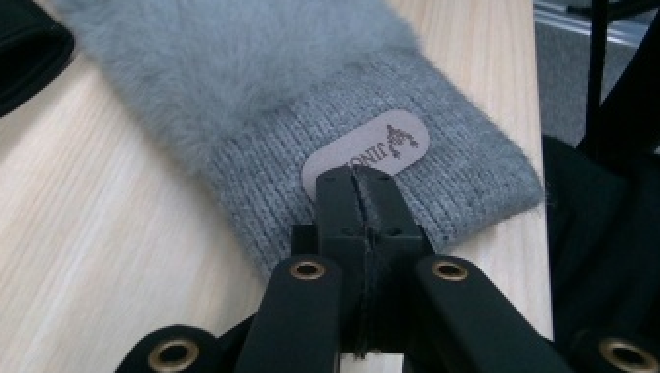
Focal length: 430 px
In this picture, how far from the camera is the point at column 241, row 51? 13.6 cm.
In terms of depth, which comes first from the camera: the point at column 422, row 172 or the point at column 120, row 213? The point at column 422, row 172.
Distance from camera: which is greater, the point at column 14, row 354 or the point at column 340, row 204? The point at column 14, row 354.
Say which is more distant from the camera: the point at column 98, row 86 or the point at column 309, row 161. The point at column 98, row 86.
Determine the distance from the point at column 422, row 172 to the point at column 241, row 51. 7.2 cm.
